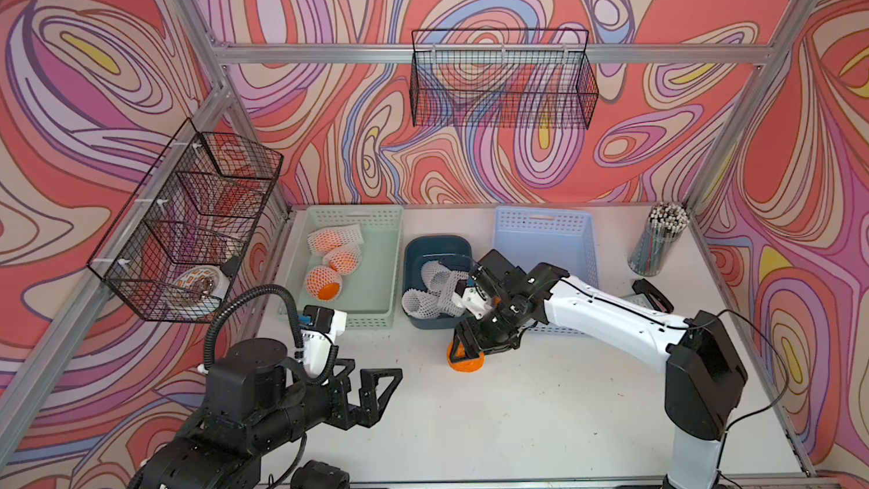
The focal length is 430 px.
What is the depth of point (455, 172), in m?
1.183
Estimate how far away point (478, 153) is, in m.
1.137
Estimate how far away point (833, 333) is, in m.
0.770
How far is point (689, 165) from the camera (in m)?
1.171
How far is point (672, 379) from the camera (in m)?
0.471
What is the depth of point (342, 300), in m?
1.013
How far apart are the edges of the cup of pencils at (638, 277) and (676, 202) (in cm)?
20.9
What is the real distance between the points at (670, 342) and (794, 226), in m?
0.594
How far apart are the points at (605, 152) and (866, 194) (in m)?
0.547
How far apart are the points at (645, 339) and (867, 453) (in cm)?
55.7
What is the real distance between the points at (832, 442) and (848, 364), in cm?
16.3
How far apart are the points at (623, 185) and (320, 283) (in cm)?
86.1
